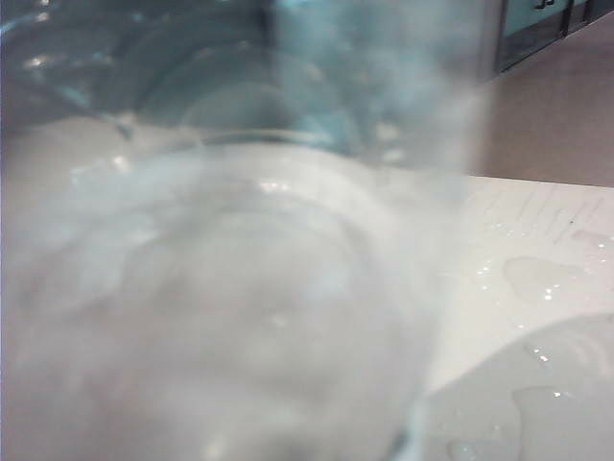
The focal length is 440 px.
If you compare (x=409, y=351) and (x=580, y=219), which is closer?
(x=409, y=351)

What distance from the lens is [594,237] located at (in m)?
0.258

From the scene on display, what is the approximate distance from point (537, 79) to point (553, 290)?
3080 mm

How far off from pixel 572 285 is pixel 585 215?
75 mm

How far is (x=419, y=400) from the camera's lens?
178 mm

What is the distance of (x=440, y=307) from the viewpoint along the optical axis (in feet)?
0.726

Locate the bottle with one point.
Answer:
(222, 289)

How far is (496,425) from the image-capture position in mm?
166

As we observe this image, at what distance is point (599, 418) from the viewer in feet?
0.539

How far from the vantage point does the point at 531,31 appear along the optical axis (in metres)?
3.241

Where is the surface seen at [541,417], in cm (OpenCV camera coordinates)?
(8.7, 7.2, 16.7)

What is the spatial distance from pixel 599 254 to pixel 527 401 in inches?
4.57

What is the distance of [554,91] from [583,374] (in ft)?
9.449

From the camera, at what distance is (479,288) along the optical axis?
9.07 inches

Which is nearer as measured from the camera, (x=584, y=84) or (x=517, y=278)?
(x=517, y=278)

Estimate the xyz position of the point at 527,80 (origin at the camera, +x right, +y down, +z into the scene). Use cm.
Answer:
(138.4, -95.9, 282.8)

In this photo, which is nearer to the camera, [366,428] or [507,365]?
[366,428]

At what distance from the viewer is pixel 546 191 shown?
305mm
